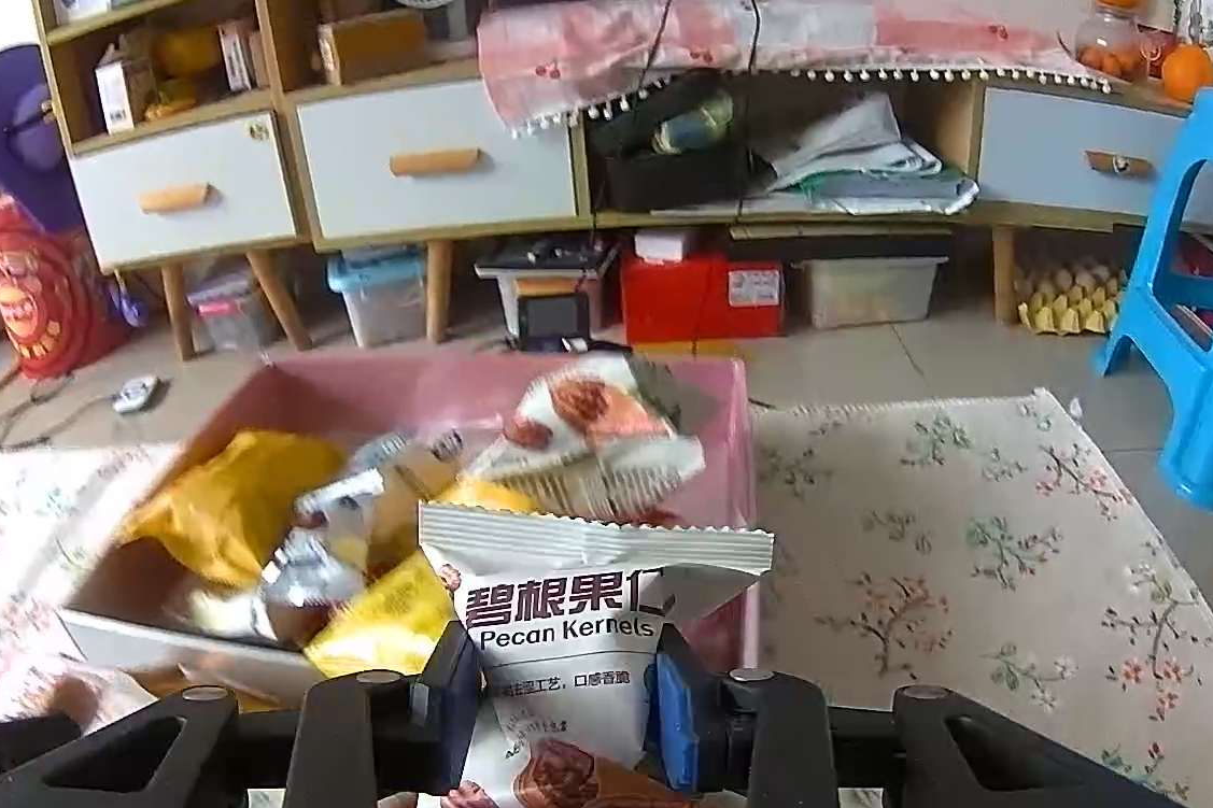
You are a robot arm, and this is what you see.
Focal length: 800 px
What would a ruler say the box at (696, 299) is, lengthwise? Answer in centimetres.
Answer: around 22.6 centimeters
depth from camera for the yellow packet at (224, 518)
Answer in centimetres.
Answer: around 29.0 centimeters
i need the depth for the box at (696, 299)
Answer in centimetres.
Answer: around 108.6 centimeters
